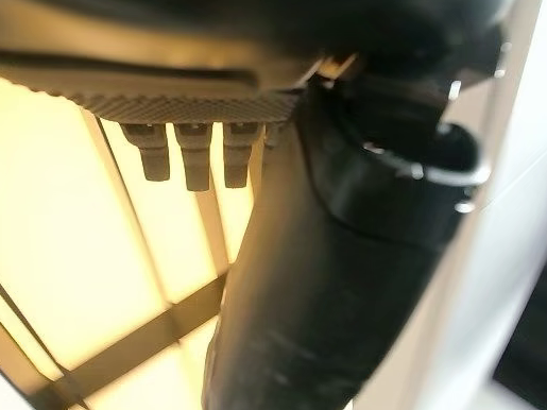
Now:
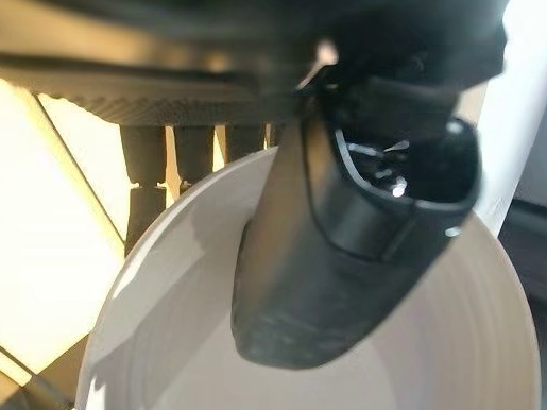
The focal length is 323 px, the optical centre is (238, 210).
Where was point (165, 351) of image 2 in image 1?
hidden
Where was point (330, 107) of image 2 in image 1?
on the gripper
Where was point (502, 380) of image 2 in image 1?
out of view
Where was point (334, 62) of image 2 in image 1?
on the gripper
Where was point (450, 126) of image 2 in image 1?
on the gripper
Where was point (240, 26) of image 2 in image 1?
on the gripper
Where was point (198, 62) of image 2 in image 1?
on the gripper
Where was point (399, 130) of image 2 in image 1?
on the gripper
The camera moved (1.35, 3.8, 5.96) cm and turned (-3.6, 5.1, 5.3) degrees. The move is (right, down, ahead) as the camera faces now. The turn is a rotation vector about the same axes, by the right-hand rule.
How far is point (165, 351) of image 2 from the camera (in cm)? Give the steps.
In image 1: hidden, so can't triangulate
Depth by eye ≈ 11.9 cm
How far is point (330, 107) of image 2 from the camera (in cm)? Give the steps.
In image 1: it moves with the camera, so can't triangulate
Depth by eye ≈ 5.6 cm
